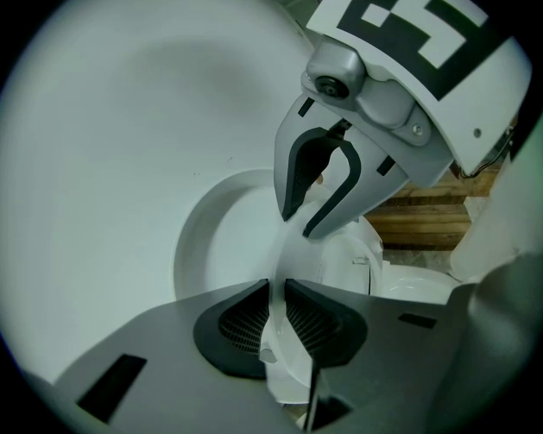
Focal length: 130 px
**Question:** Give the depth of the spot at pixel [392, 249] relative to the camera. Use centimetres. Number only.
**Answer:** 71.5

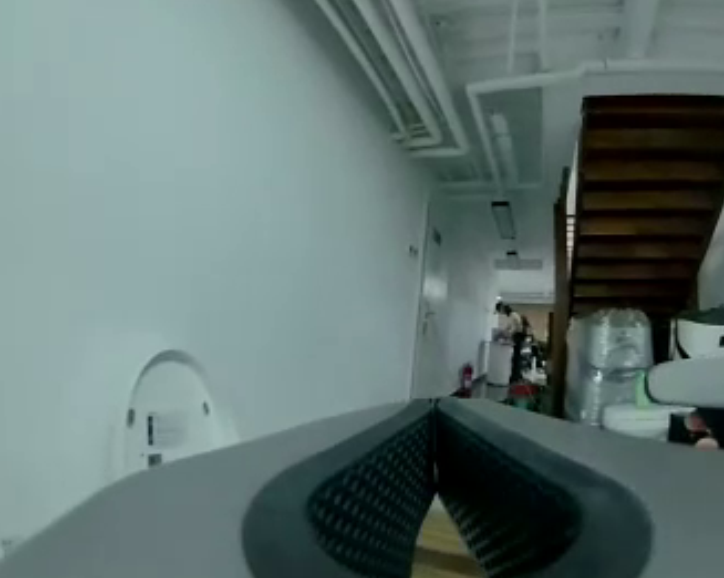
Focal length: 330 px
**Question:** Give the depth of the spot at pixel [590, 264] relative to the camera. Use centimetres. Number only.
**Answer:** 279.5

